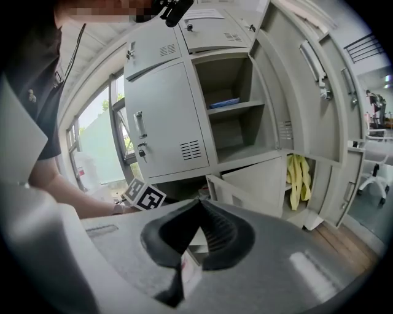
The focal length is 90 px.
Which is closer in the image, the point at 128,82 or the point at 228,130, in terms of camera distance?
the point at 128,82

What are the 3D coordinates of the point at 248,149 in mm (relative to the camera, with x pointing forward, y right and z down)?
(453, 258, -26)

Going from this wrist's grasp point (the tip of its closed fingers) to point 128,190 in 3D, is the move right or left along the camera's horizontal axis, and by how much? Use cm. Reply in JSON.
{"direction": "left", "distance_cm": 17.7}

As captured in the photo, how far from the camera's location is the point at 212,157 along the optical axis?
32.8 centimetres

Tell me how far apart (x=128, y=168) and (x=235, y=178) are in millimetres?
1527

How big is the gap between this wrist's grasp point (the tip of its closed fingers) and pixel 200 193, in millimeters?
459

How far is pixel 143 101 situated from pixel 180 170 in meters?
0.31

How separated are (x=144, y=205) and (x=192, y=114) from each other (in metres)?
0.31

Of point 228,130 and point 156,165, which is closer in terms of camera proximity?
point 156,165

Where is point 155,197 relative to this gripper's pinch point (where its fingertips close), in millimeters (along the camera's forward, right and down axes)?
(102, -100, 56)

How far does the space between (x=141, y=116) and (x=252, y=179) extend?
19.26 inches

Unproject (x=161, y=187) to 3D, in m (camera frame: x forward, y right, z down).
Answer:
(0.431, -0.183, 0.165)

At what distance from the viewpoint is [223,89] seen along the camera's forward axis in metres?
0.64

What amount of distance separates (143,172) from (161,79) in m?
0.39

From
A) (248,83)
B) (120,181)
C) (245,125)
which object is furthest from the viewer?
(120,181)

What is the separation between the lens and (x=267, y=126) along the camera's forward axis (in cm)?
34.6

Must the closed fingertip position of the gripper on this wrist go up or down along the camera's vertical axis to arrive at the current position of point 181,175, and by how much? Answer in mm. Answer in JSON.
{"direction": "down", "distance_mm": 27}

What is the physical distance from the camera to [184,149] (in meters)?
0.33

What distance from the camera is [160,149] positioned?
1.109 feet

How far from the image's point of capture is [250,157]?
1.044 feet

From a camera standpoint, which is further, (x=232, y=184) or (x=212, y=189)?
(x=212, y=189)

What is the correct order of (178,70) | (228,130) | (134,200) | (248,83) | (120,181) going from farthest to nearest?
1. (120,181)
2. (228,130)
3. (248,83)
4. (178,70)
5. (134,200)

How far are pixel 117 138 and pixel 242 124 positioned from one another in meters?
1.59

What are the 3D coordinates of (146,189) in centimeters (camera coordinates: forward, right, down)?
(19.7, -12.4, 8.5)

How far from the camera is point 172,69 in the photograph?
0.28m

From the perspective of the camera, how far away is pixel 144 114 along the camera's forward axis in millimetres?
319

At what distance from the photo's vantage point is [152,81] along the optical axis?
293 millimetres
